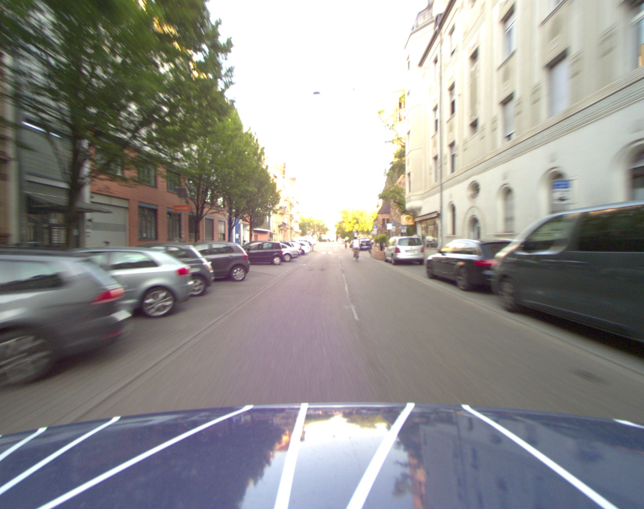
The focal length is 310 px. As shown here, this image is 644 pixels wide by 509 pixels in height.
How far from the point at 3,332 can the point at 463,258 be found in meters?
9.57

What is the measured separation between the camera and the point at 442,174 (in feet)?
70.4

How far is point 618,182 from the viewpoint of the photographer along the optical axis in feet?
28.3

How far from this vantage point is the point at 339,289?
10407 millimetres

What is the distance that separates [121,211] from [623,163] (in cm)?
2222

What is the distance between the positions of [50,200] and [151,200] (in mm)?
8213

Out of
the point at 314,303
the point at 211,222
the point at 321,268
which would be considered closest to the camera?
the point at 314,303

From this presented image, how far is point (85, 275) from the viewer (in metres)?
3.86

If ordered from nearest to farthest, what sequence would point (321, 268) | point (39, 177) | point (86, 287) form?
point (86, 287) < point (39, 177) < point (321, 268)

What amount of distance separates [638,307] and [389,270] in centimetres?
1229

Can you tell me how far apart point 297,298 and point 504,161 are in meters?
11.2

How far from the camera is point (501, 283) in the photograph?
21.6 feet

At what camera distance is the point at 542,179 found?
11519 millimetres

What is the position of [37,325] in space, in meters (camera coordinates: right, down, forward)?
(-3.04, 0.76, 3.20)

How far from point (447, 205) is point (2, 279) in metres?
21.2

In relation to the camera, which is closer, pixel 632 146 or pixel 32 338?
pixel 32 338

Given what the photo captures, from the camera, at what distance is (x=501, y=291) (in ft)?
21.4

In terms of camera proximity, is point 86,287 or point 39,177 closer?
point 86,287

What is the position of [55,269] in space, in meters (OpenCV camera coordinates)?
(-3.15, 0.18, 3.54)

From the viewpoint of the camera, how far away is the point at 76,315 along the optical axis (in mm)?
3483

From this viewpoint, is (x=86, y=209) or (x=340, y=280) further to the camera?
(x=86, y=209)

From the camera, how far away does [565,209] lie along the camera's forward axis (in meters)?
10.8

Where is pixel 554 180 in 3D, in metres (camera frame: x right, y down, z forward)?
(7.98, -2.57, 11.21)
